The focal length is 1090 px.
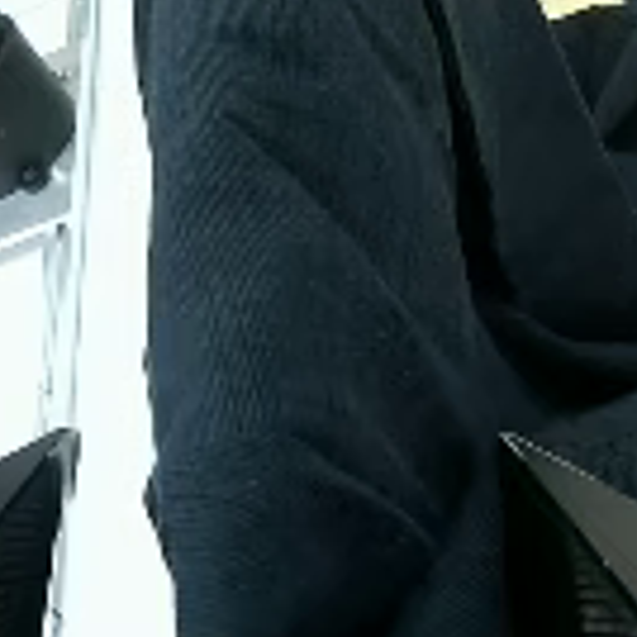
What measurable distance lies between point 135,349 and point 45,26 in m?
0.378

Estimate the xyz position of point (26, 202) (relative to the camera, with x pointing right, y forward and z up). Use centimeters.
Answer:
(-18.5, 68.4, 7.4)

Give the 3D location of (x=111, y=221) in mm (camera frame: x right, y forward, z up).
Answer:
(-124, 648, 58)

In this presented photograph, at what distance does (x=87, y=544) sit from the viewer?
50.0 centimetres

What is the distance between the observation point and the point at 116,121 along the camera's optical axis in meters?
0.711

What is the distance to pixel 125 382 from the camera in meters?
0.557

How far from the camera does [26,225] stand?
0.668m

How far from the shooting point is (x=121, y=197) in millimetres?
658

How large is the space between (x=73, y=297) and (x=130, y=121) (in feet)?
0.489

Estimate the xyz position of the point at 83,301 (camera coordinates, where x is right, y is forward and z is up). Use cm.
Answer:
(-13.3, 61.1, 0.9)

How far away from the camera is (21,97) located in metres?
0.666

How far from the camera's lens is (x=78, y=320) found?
0.601 meters

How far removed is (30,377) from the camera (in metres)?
0.586

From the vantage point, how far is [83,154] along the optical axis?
0.694m

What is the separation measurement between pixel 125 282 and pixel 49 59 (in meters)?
0.247
